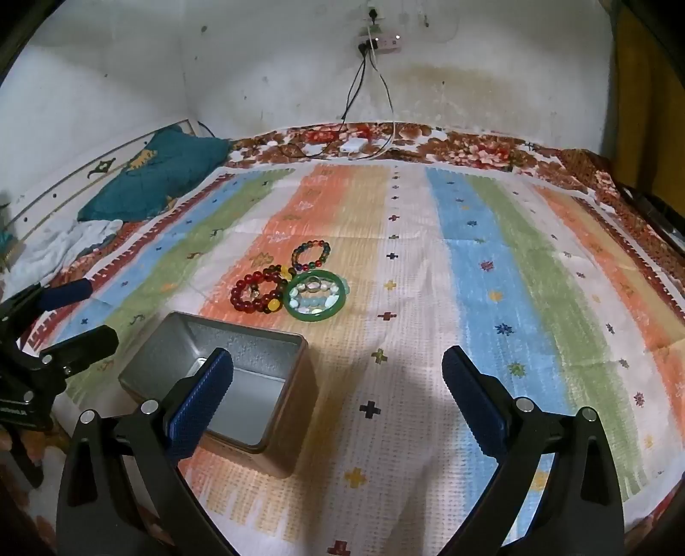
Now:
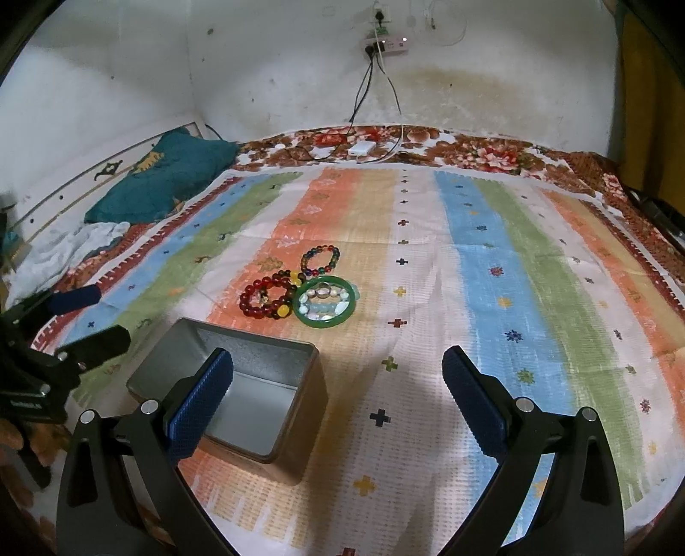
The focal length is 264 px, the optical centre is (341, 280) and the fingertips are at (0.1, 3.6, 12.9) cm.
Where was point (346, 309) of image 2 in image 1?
[336, 303]
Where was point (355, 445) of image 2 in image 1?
[345, 437]
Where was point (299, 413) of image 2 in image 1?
[289, 406]
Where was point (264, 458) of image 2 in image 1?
[253, 448]
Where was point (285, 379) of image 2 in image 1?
[275, 372]
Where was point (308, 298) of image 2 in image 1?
[299, 292]
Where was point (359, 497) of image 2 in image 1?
[351, 490]
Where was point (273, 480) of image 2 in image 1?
[265, 473]
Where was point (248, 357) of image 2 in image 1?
[239, 350]
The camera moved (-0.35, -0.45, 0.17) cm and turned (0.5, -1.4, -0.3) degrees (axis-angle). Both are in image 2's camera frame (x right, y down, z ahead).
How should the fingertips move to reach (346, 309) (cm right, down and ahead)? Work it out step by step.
Same point in image 1: (336, 303)
Lens distortion: small
Without the rotation = (336, 303) rotated by (-0.5, 1.4, 0.3) degrees = (342, 305)
Disparity in x = 342 − 346 = -4 px, too small to triangulate
Estimated depth ≈ 29.4 cm
Right of the camera = (x − centre x) × depth ÷ focal length = (346 − 341) × 29.4 ÷ 264 = 0.6 cm
Down from the camera = (y − centre y) × depth ÷ focal length = (309 − 280) × 29.4 ÷ 264 = 3.2 cm
From the fingertips = (right, down, depth) − fingertips = (0.6, 3.2, 29.4) − (0.1, 3.6, 12.9) = (0.5, -0.4, 16.5) cm
Between the fingers? no
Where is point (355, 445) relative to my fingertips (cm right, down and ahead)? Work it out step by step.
Same point in image 1: (345, 437)
Lens distortion: too large to triangulate
Estimated depth ≈ 17.6 cm
Right of the camera ≈ 1.0 cm
Down from the camera ≈ 12.8 cm
From the fingertips = (right, down, depth) − fingertips = (1.0, 12.8, 17.6) − (0.1, 3.6, 12.9) = (0.9, 9.2, 4.7) cm
Between the fingers? no
